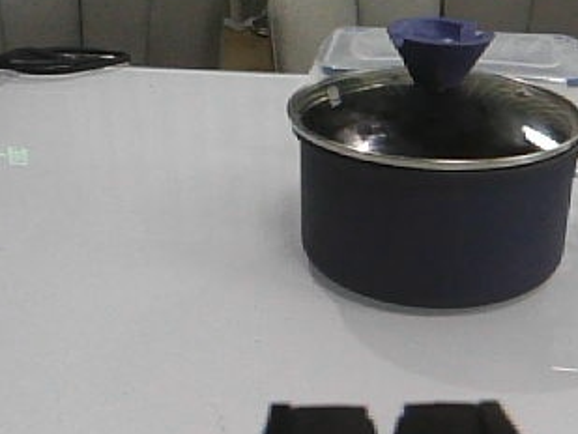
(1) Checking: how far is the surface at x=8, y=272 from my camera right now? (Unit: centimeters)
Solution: 54.9
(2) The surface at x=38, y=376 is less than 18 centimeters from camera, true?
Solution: no
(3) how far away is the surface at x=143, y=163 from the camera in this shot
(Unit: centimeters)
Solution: 70.0
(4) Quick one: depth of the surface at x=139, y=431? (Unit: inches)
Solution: 16.3
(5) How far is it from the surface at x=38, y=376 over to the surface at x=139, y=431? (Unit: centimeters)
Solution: 6.8
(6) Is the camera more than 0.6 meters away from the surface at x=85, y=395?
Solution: no
